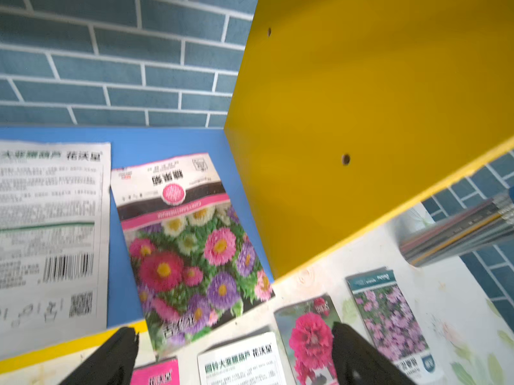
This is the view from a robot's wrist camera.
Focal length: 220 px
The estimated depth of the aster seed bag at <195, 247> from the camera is 20.8 centimeters.
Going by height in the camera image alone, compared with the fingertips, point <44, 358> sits lower.
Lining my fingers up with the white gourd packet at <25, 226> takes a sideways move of 17.0 centimeters to the left.
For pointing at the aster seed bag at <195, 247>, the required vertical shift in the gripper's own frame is down.
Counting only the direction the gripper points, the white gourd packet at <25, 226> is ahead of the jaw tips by 8.9 centimeters.
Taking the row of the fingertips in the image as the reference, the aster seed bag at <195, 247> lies above it.
